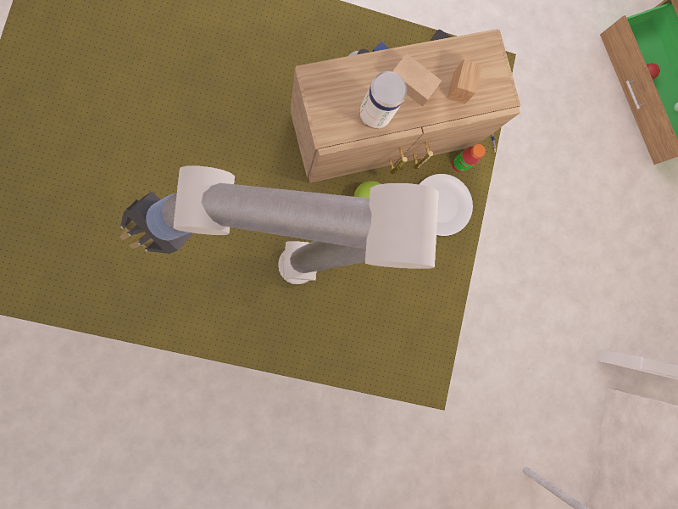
How far away does the bottle at pixel [468, 158] sit from the point where this was shot? Measure in centimeters.
It's roughly 117.6 centimeters from the lens.

In this image, is the surface at [348, 145] over 200 centimeters away from the camera?
no

What is the distance between the camera and the plate at pixel [451, 203]? Measure in centimeters.
Roughly 125.2 centimeters.

For my depth test, please say which of the box at pixel [417, 79] and the surface at [302, 149] is the farther object.
It would be the surface at [302, 149].

